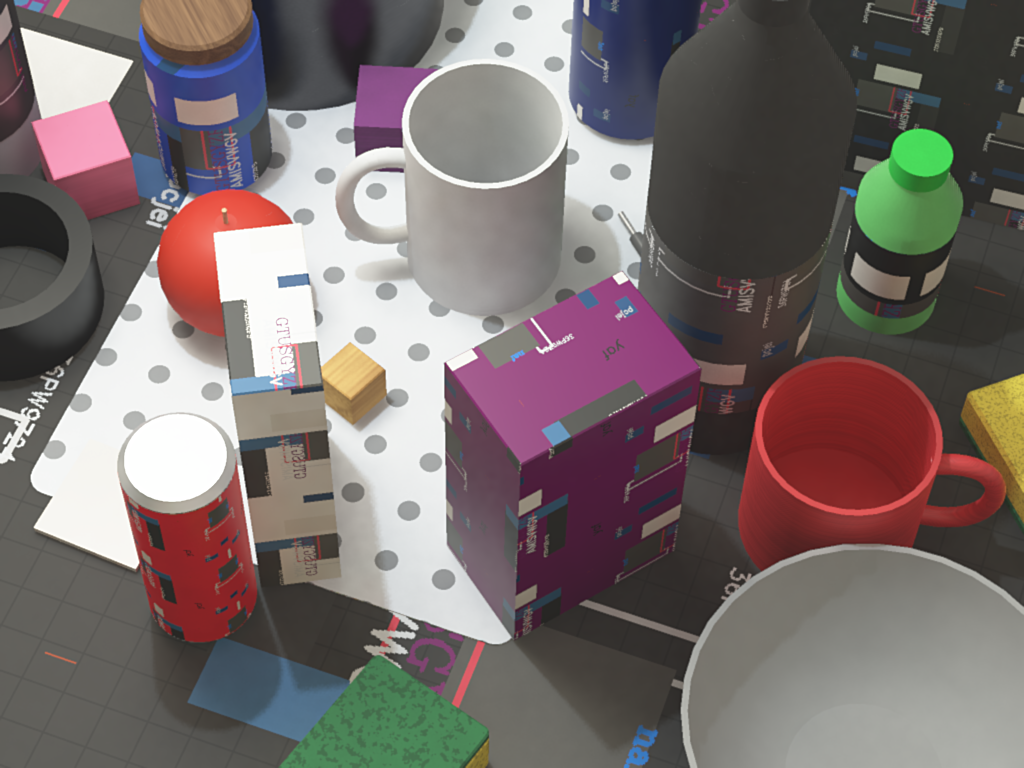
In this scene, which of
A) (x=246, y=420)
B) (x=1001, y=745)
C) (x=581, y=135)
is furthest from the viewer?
(x=581, y=135)

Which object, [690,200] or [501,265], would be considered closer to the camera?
[690,200]

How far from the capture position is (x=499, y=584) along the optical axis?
3.672 feet

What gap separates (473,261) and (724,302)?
0.554ft

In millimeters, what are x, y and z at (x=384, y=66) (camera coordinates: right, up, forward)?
(-70, 176, 1292)

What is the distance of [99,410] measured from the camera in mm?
1213

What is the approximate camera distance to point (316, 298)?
1.254 m

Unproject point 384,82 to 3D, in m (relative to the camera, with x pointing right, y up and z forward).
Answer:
(-0.070, 0.166, 1.286)

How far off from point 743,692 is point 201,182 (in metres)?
0.413

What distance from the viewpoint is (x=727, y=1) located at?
4.515ft

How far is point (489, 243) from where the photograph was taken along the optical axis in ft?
3.921

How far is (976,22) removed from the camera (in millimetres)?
1168

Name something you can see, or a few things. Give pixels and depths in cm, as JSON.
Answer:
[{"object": "box", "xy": [278, 402], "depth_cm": 102.0}, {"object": "jar", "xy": [206, 92], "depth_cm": 121.0}]

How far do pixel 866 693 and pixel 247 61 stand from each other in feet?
1.473

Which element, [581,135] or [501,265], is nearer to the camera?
[501,265]

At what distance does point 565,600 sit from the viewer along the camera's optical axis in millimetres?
1142

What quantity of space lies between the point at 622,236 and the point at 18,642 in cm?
39.1

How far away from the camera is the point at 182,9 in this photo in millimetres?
1199
